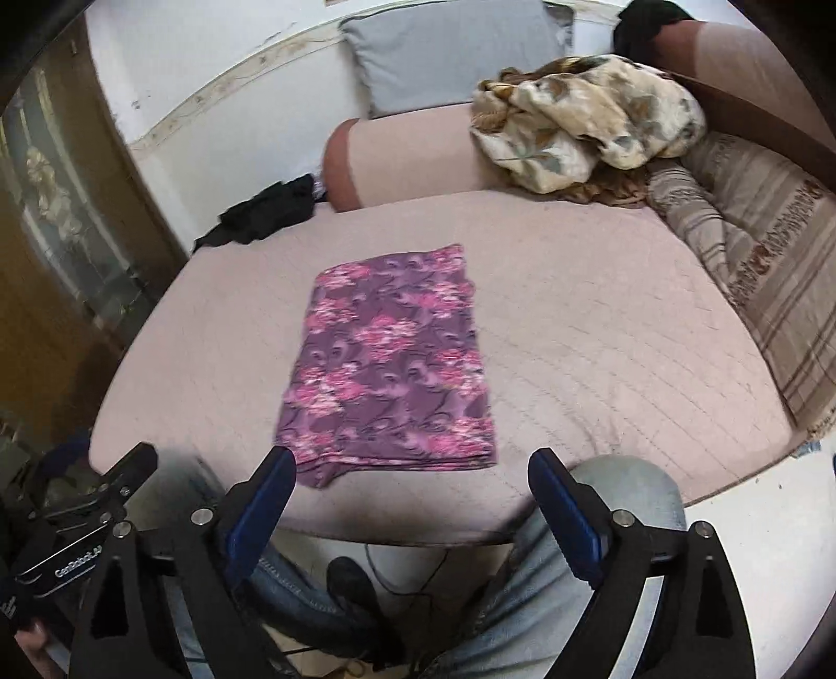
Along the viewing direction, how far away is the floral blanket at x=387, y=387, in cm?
Looks like 30.8 cm.
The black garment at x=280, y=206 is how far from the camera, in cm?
69.9 cm.
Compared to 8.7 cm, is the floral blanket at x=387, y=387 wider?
Yes.
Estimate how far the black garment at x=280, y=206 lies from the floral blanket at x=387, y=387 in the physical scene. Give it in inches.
Estimated: 25.7 in.
